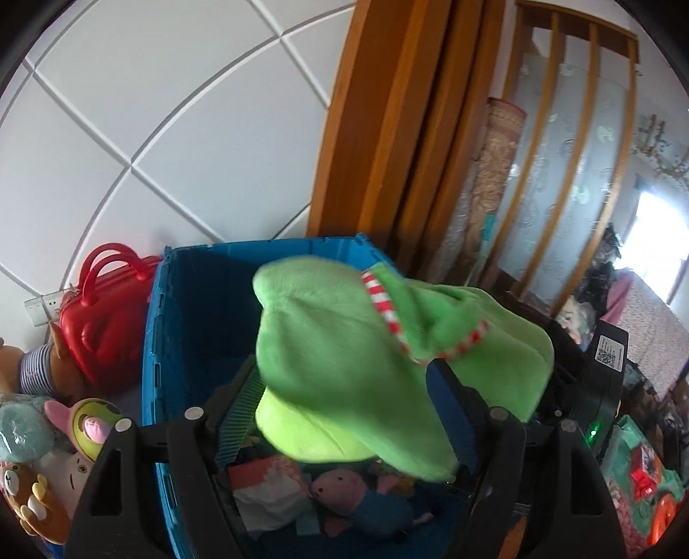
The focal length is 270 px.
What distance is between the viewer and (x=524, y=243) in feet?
3.43

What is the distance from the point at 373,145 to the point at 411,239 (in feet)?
1.07

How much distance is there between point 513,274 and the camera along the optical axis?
113.6 cm

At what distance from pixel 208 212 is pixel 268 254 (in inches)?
8.26

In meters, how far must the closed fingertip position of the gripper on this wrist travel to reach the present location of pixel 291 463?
0.31

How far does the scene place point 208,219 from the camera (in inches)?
21.83

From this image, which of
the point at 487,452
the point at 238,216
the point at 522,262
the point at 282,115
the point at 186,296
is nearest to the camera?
the point at 487,452

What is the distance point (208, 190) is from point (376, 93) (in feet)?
1.44

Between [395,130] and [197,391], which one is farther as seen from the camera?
[395,130]

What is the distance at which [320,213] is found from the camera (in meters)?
0.60

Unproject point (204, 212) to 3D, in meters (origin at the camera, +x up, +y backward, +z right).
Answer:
(0.186, -0.539, -0.326)

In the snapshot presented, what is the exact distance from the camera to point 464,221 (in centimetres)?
91.5

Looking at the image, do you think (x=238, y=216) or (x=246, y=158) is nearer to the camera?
(x=246, y=158)

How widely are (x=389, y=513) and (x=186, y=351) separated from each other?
15.94 inches

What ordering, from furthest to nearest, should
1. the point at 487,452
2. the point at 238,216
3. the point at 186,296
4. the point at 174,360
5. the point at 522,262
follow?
1. the point at 522,262
2. the point at 238,216
3. the point at 186,296
4. the point at 174,360
5. the point at 487,452

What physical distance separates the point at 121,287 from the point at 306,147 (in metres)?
0.52

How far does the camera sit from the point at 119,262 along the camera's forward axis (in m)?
0.41

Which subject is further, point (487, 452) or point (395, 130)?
point (395, 130)

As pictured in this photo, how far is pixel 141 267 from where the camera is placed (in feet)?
1.33

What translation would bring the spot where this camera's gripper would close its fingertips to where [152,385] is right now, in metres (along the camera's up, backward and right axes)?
(-0.054, -0.060, -0.181)

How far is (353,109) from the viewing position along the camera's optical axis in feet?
1.54

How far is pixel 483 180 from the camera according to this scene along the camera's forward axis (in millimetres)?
850

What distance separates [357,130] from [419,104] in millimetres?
169

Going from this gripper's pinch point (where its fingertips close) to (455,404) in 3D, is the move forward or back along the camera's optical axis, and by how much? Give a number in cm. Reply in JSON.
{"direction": "back", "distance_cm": 4.8}

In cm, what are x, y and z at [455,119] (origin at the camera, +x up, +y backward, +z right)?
(47.9, -57.5, 31.0)

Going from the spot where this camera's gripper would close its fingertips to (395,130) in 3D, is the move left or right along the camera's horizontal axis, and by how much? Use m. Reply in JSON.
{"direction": "right", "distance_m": 0.117}

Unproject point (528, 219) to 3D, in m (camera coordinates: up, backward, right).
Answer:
(0.338, -0.993, 0.871)
